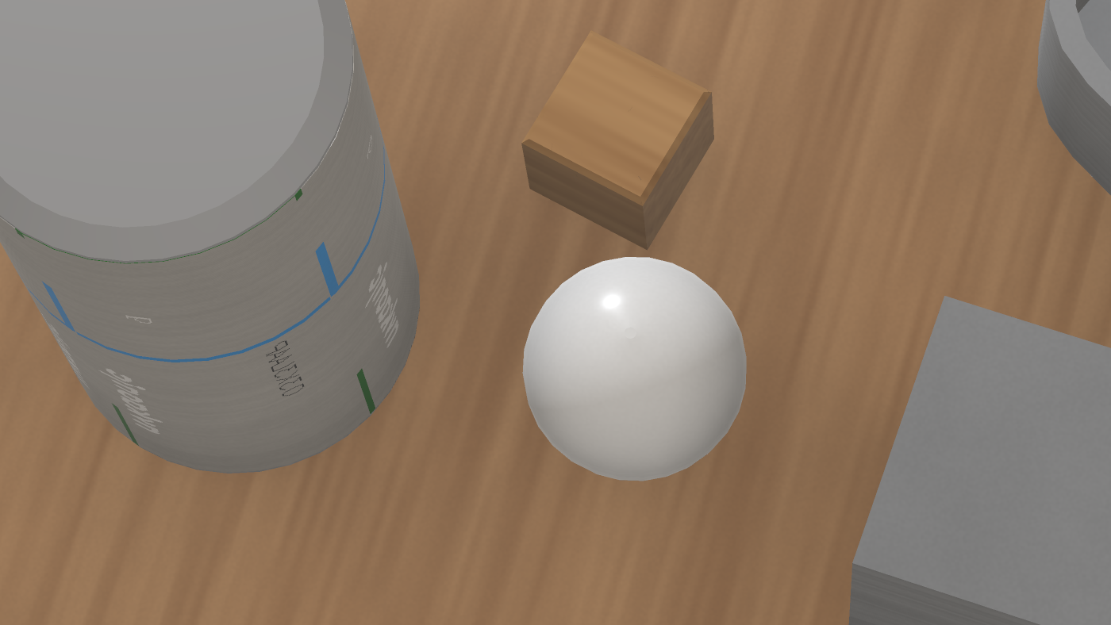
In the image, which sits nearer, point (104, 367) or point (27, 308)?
point (104, 367)

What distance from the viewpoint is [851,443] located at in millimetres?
692

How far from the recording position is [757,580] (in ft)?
2.247

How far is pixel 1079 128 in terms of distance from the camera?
0.694 meters

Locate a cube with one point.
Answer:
(619, 139)

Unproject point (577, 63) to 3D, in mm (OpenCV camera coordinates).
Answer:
(4, -45, 692)

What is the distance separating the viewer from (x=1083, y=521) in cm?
63.4

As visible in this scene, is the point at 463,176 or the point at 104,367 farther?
the point at 463,176

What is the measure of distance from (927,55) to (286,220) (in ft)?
0.555

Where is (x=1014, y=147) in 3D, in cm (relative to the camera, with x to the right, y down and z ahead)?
(8.5, -3.1, 70.9)

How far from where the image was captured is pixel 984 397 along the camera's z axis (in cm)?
64.2

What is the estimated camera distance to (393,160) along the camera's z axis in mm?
716

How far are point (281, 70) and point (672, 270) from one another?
107 millimetres

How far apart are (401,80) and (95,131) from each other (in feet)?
0.458

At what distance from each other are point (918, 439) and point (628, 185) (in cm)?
7.9

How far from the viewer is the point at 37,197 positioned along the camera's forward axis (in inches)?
23.05

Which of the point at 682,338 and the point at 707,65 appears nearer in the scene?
the point at 682,338

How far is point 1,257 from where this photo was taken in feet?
2.342
